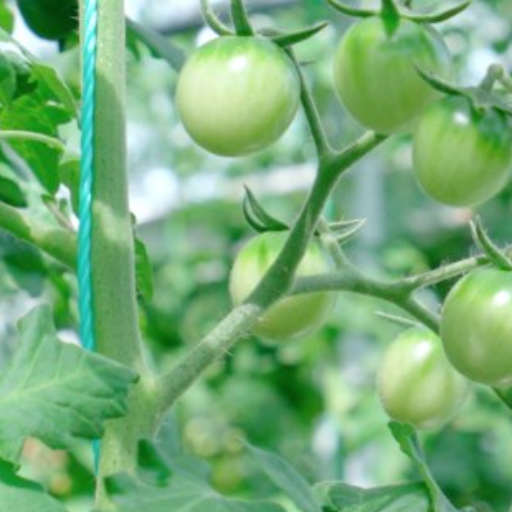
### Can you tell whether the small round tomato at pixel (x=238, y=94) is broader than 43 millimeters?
No.

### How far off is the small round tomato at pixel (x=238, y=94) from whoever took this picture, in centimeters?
Around 34.4 centimeters.

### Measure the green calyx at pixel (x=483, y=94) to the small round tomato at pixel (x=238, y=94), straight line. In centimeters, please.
Around 5.3 centimeters.

